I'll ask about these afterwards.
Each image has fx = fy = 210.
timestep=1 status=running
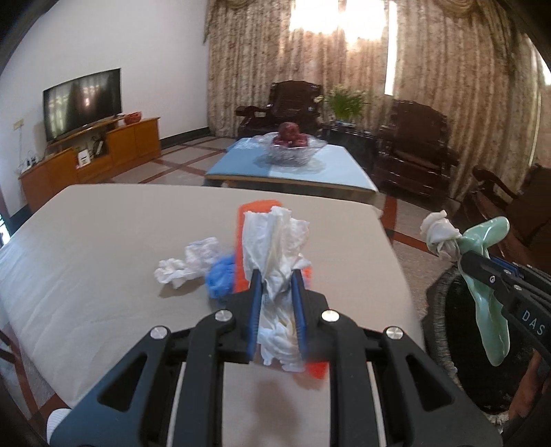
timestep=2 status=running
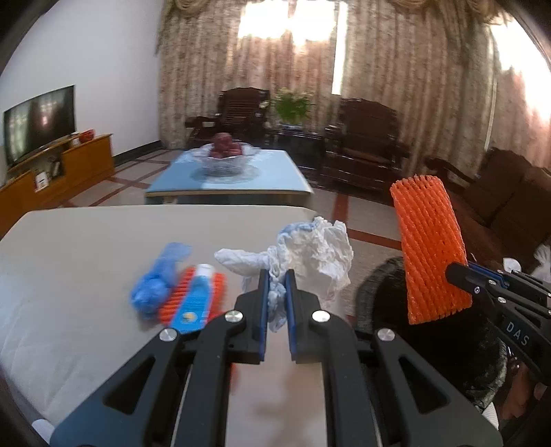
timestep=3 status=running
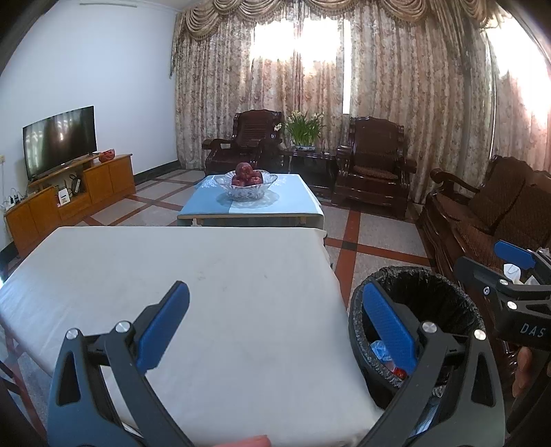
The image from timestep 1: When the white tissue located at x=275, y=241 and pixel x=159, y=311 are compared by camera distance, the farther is pixel x=159, y=311.
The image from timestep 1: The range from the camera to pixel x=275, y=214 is 12 centimetres.
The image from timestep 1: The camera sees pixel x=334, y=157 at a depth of 91 centimetres.
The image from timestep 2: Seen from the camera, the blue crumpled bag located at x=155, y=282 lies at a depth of 26 centimetres.
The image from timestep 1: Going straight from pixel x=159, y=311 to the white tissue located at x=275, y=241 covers 24 centimetres.
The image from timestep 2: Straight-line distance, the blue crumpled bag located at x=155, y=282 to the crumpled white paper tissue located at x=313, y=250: 24 centimetres.
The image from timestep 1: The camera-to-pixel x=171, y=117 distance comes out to 285 centimetres.
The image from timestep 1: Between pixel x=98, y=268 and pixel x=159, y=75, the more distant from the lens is pixel x=159, y=75.
